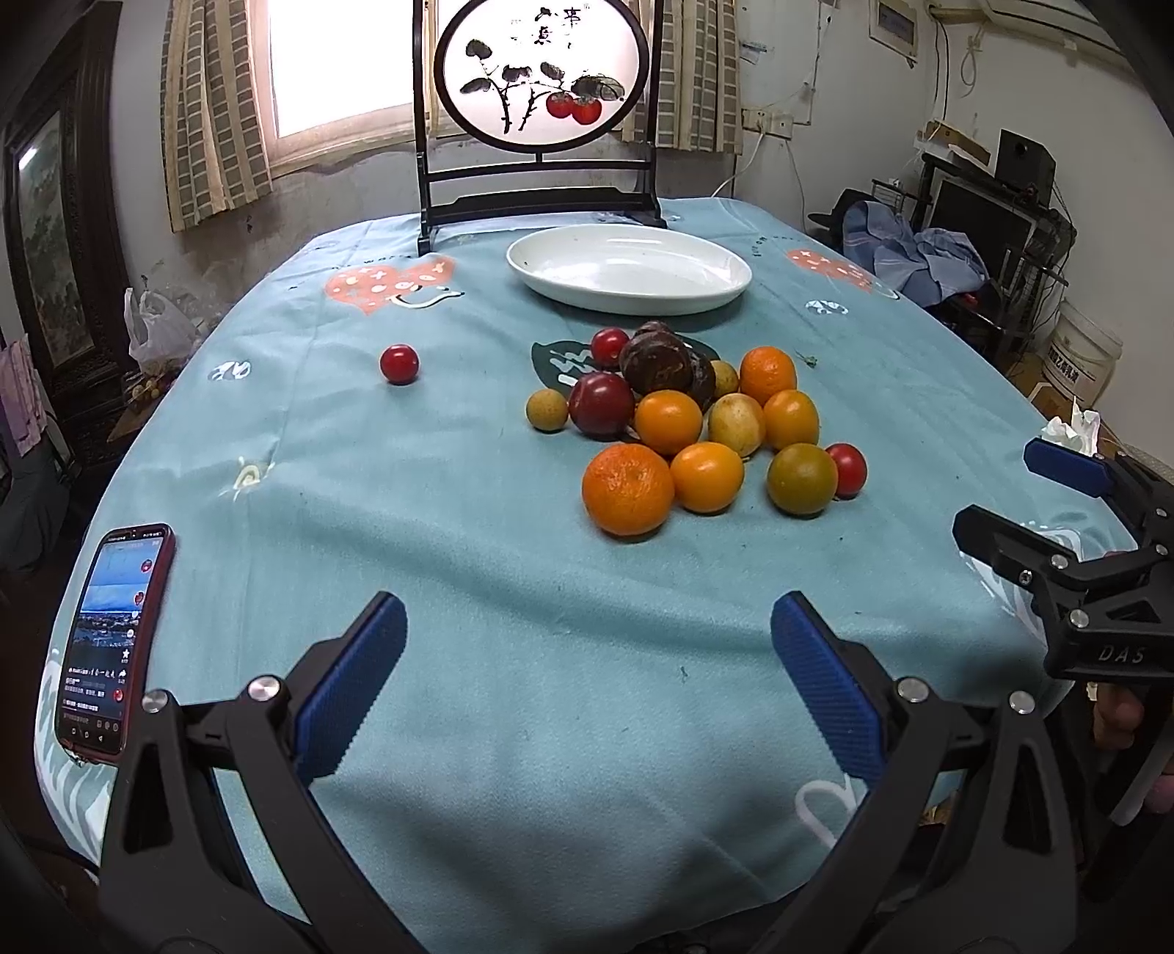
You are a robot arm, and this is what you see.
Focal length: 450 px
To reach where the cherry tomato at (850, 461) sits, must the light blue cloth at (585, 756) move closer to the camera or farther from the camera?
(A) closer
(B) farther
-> (B)
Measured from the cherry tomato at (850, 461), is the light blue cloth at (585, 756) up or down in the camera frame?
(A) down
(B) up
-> (A)
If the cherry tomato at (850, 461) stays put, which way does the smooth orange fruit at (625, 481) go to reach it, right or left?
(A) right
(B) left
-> (A)
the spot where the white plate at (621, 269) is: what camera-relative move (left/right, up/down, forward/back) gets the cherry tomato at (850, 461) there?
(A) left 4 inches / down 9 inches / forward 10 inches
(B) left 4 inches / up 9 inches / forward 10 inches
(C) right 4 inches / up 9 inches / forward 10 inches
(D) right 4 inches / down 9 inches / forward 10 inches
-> (B)
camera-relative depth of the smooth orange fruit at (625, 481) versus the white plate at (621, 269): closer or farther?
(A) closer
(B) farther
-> (A)
